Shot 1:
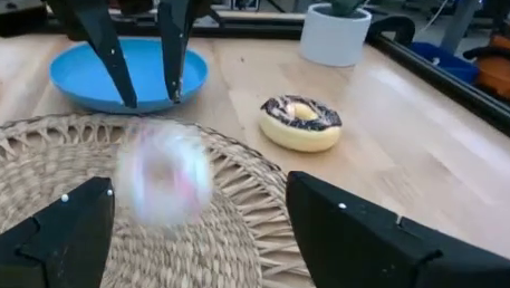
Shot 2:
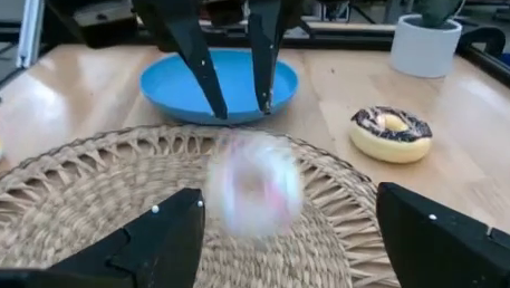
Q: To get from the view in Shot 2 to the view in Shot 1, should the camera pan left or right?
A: right
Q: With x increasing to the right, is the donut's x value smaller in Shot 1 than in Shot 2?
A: yes
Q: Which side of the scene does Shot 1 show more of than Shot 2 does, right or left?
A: right
